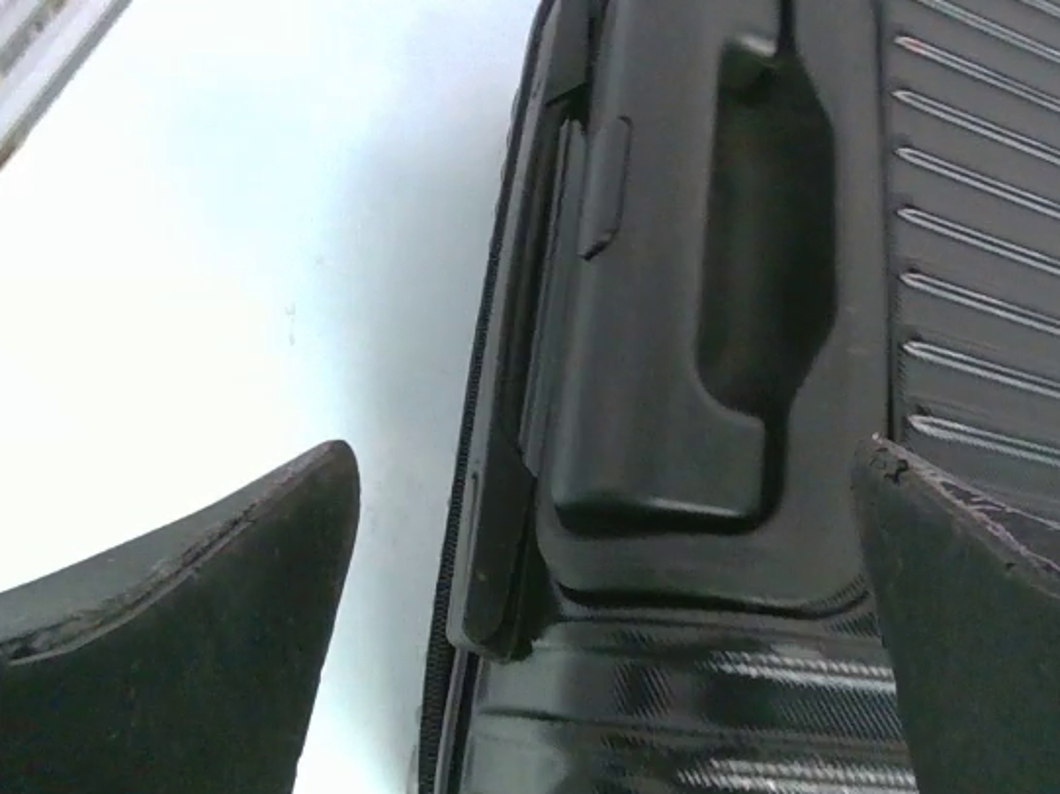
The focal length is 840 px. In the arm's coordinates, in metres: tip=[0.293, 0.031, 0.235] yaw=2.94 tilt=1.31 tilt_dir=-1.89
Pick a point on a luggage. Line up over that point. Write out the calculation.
Luggage: at (969, 188)
Where the gripper would land: (515, 519)
Offset right in the image ≈ 0.117 m
Offset up in the image ≈ 0.094 m
Image right, in the arm's axes = (cos(yaw), sin(yaw)) = (cos(2.94), sin(2.94)) = (-0.980, 0.200)
Image up, in the arm's axes = (-sin(yaw), cos(yaw)) = (-0.200, -0.980)
Move = offset right · image right + offset up · image up = 0.117 · (-0.980, 0.200) + 0.094 · (-0.200, -0.980) = (-0.133, -0.069) m
New position = tip + move = (0.293, 0.031) + (-0.133, -0.069) = (0.160, -0.038) m
Distance to move = √((-0.133)² + (-0.069)²) = 0.150 m
Already lined up (within 0.02 m)? 0.150 ≥ 0.02, so no
